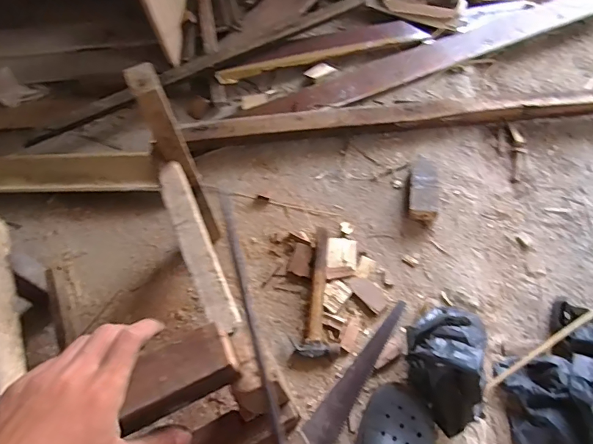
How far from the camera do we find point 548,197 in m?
0.94

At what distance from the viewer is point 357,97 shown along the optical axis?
1.06 metres

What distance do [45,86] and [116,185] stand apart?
0.44m

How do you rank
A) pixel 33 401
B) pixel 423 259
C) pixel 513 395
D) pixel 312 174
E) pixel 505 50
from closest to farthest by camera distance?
pixel 33 401 → pixel 513 395 → pixel 423 259 → pixel 312 174 → pixel 505 50

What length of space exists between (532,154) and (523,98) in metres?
0.14

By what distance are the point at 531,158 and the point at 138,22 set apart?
1285 millimetres

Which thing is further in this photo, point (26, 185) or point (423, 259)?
point (26, 185)

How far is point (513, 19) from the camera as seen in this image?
1.15 meters

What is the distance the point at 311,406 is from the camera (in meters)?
0.75

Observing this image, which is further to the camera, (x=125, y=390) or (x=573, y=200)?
(x=573, y=200)

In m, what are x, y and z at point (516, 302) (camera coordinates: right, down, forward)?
(0.433, 0.157, 0.845)

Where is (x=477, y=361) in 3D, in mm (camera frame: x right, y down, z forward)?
(266, 204, 638)

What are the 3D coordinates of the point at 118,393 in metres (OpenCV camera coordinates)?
(-0.123, 0.118, 0.306)

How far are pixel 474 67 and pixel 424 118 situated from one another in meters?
0.28

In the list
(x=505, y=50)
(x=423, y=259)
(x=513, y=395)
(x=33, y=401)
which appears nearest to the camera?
(x=33, y=401)

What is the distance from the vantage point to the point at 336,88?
1084 millimetres

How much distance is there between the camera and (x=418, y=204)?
878 mm

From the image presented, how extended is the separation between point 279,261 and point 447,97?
592mm

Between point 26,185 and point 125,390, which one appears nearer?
point 125,390

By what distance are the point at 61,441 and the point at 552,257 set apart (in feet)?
2.96

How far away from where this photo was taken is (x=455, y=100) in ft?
3.33

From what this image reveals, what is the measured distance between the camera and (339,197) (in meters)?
0.95

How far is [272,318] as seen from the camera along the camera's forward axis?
2.722 feet
